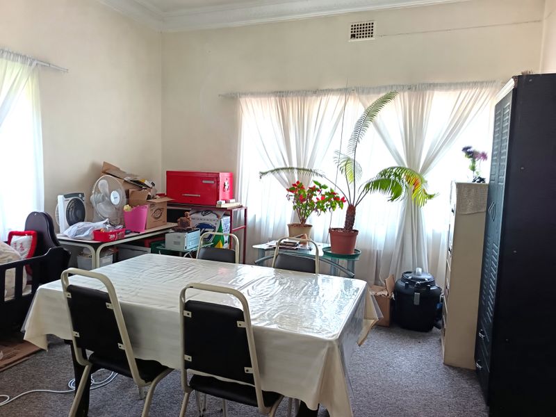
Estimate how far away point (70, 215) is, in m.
3.73
